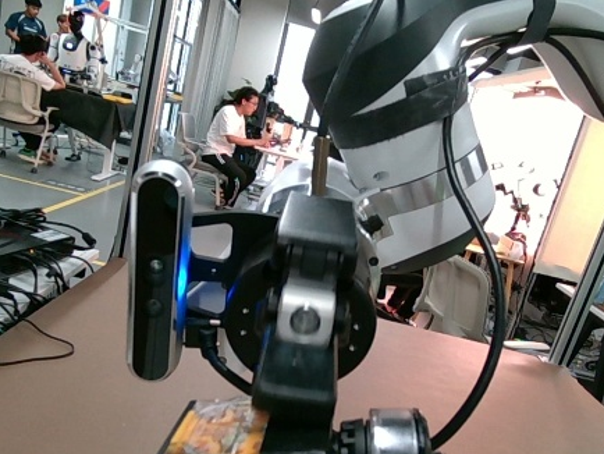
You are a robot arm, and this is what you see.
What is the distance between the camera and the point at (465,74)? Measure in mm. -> About 360 mm.
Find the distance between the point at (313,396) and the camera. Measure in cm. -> About 14.3 cm.
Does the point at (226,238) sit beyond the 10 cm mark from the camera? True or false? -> True.
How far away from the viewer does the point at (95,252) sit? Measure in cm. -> About 142.3 cm.
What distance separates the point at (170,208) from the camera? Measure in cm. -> About 23.5 cm.
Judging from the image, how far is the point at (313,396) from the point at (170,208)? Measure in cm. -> About 12.1 cm.
